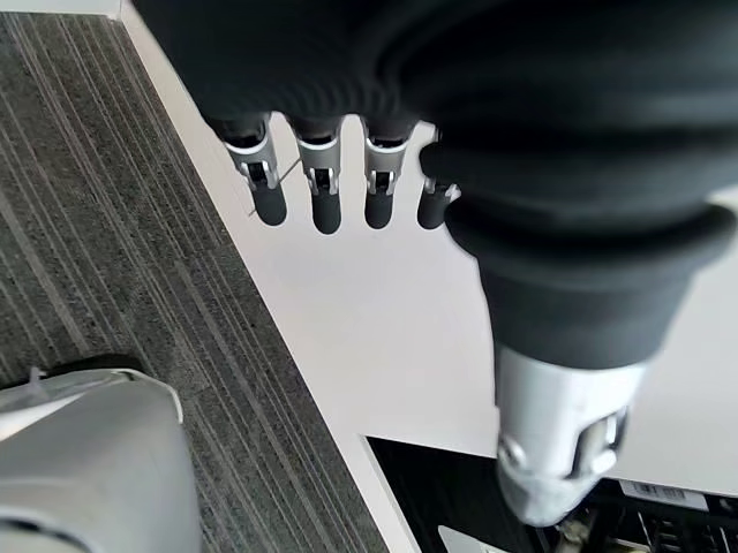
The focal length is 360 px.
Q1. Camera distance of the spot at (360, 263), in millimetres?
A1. Around 434 mm.

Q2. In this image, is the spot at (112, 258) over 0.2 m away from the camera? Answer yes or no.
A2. Yes.

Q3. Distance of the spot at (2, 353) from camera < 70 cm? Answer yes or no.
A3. Yes.

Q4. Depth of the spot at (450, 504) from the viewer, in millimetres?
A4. Around 502 mm.

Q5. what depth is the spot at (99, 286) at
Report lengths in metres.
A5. Around 0.526 m.

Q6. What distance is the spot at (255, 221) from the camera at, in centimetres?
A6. Around 57.3 cm.

